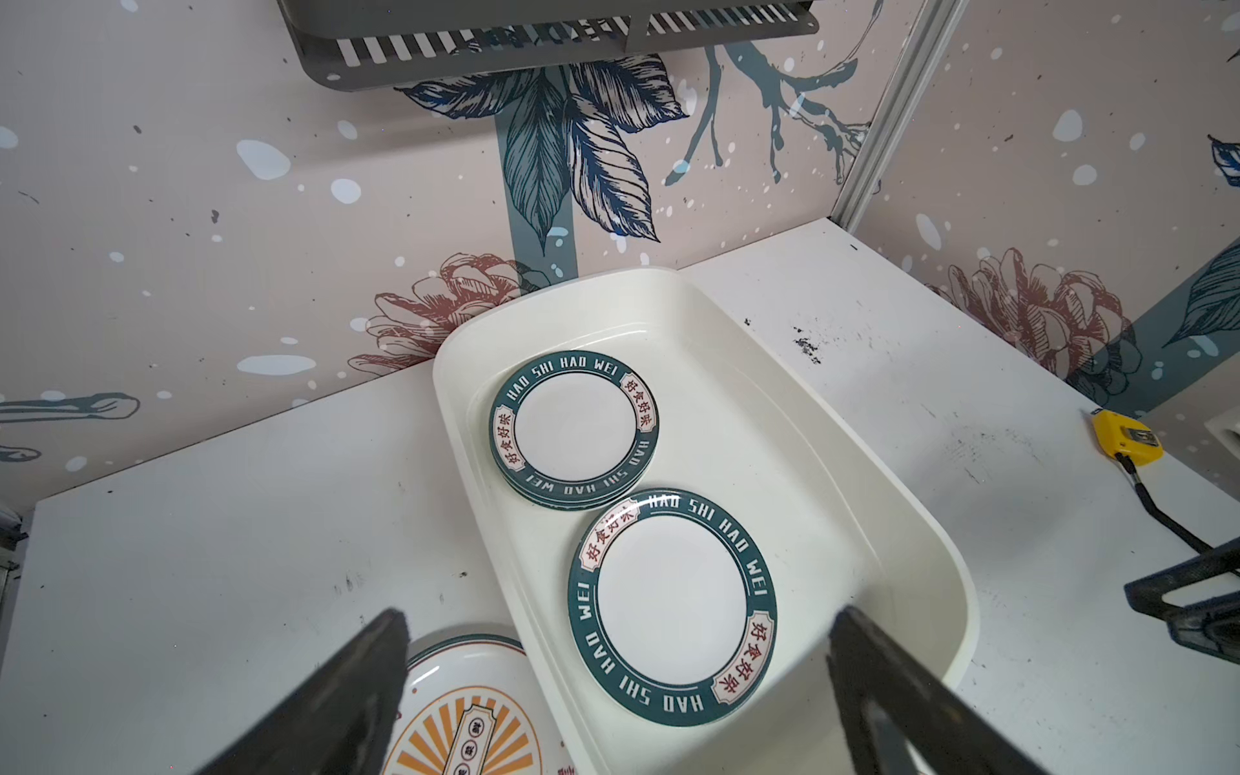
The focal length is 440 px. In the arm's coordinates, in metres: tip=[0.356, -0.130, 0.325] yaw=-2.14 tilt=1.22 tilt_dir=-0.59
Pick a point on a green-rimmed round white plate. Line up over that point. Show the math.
Green-rimmed round white plate: pixel (475, 724)
Spot straight below the gripper: (595, 747)
Gap right in the picture ≈ -0.090 m
Gap up in the picture ≈ 0.016 m
Picture right, in the arm's axes = (cos(yaw), sin(yaw)) = (cos(-2.14), sin(-2.14)) = (-0.539, -0.842)
Picture up, in the arm's axes = (-sin(yaw), cos(yaw)) = (0.842, -0.539)
Move = gap right · picture right + gap up · picture up = -0.090 · (-0.539, -0.842) + 0.016 · (0.842, -0.539) = (0.062, 0.067) m
Target = tip + move = (0.356, -0.130) + (0.062, 0.067) = (0.418, -0.063) m
Length of the move = √(0.062² + 0.067²) = 0.091 m
Lined up already (within 0.02 m)? 0.091 ≥ 0.02, so no
